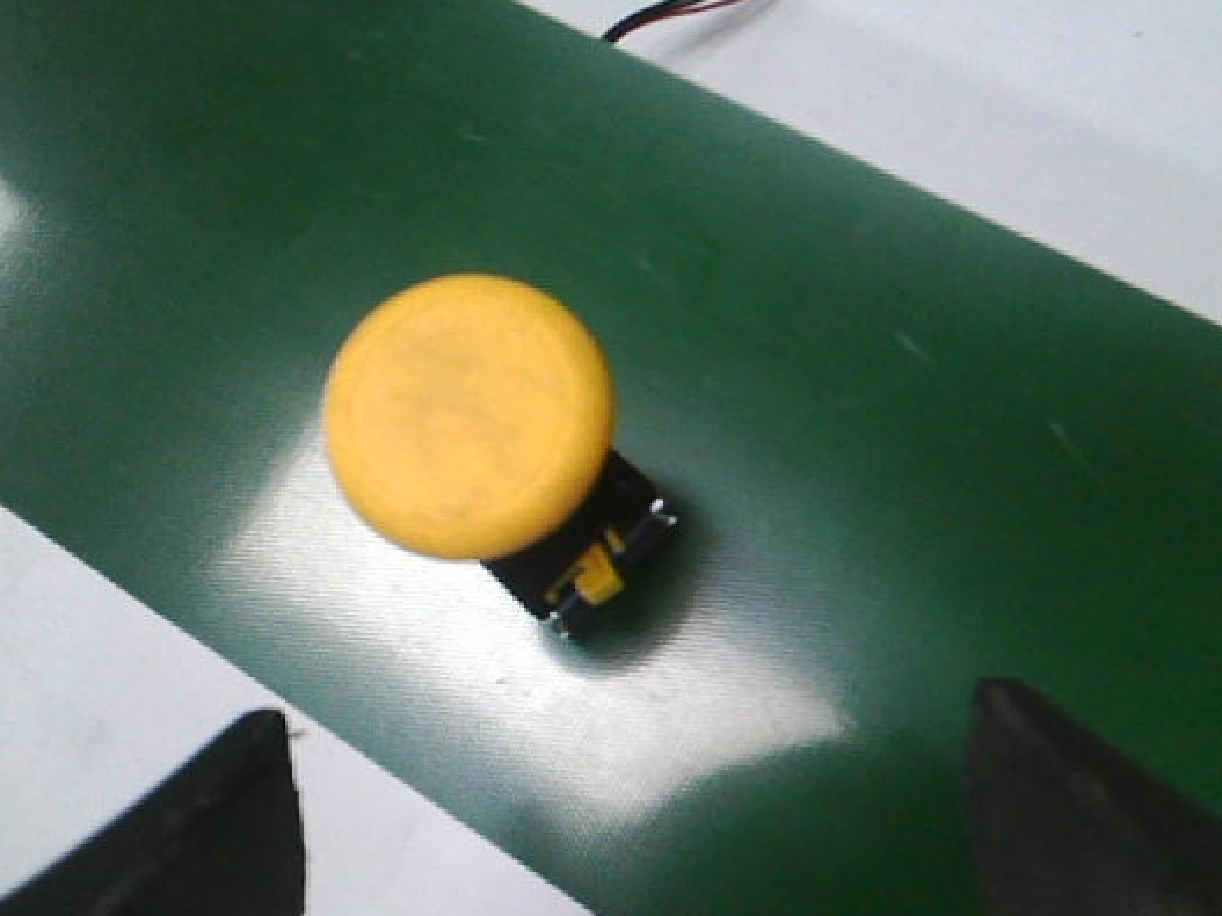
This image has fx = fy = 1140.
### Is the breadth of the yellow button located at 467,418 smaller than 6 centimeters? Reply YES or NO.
YES

